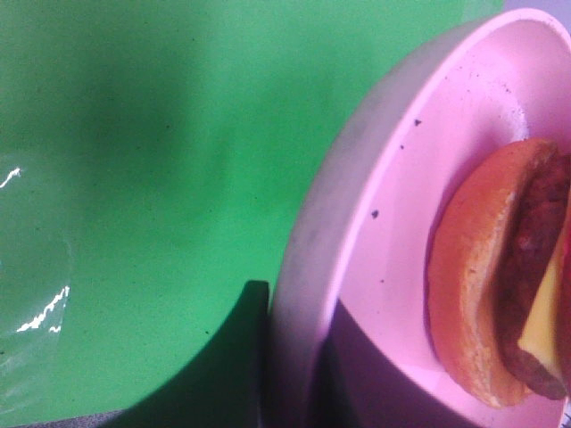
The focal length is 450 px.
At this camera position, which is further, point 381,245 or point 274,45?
point 274,45

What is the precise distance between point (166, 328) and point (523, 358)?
17.8cm

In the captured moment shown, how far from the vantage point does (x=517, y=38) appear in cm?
14.2

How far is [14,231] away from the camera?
0.198 metres

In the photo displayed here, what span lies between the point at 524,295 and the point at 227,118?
17.3 centimetres

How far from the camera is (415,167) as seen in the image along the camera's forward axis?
0.491ft

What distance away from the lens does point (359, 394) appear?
0.068 m

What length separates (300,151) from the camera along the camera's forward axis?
0.944 ft

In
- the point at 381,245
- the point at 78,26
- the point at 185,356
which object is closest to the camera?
the point at 381,245

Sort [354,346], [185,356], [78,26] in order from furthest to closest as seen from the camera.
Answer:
[185,356]
[78,26]
[354,346]

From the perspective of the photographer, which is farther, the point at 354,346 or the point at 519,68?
the point at 519,68

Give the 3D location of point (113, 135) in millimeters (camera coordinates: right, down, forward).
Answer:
(-83, -30, 217)

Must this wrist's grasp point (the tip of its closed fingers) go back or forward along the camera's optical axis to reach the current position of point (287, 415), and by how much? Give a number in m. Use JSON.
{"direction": "back", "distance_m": 0.030}

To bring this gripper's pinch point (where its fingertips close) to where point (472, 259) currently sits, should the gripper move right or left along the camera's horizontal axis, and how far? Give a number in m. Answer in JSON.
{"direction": "right", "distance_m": 0.055}

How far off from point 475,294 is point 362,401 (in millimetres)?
91

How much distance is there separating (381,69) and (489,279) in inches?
8.50

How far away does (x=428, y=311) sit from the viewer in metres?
0.162

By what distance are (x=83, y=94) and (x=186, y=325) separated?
13.4 centimetres

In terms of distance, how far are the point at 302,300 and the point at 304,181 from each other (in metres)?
0.208

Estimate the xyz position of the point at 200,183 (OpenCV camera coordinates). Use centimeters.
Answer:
(-4.7, -0.8, 24.8)

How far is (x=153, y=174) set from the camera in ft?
0.758

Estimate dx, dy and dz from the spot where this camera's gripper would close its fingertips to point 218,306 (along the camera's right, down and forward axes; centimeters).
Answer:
(-4.5, 2.6, 15.0)

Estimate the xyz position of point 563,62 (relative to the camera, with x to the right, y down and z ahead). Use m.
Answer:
(0.095, -0.046, 0.153)

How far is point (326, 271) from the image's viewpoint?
0.282ft

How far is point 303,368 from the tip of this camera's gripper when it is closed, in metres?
0.032

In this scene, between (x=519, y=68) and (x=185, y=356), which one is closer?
(x=519, y=68)

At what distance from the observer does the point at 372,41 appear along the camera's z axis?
31.5 cm
